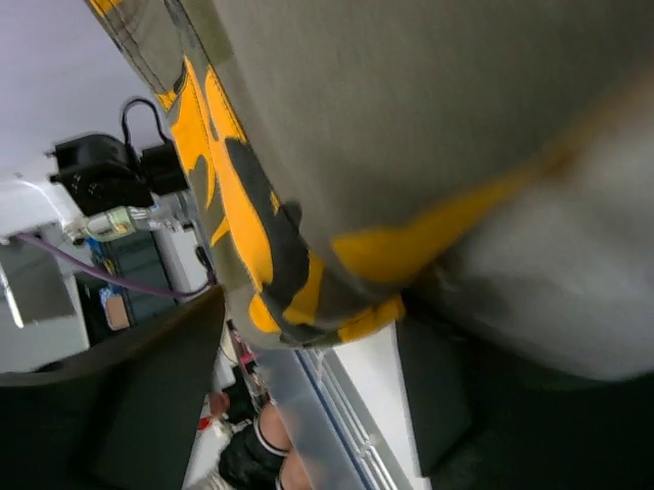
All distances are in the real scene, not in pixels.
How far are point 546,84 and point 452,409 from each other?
65mm

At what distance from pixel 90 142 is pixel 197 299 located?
0.404 m

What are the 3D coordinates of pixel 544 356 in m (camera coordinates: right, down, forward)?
(0.049, 0.024, 0.089)

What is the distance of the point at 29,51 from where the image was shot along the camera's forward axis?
0.589 metres

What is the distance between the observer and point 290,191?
10.7cm

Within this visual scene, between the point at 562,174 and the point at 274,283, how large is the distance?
0.261ft

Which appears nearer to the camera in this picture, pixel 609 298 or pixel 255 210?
pixel 609 298

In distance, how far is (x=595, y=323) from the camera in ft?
0.244

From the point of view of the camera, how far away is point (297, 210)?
0.107 meters

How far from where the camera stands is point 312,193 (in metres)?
0.100

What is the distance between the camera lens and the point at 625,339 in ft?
0.230

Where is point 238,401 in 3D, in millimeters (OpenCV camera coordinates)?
(-247, 419, 1107)

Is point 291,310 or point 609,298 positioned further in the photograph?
point 291,310

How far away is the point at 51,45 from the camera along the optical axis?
23.52 inches

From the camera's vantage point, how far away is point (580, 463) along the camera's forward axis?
4.9cm

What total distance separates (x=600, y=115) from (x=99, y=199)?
18.63 inches

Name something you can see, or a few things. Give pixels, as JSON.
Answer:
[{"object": "trousers", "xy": [307, 204]}]

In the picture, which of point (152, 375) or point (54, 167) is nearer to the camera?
point (152, 375)
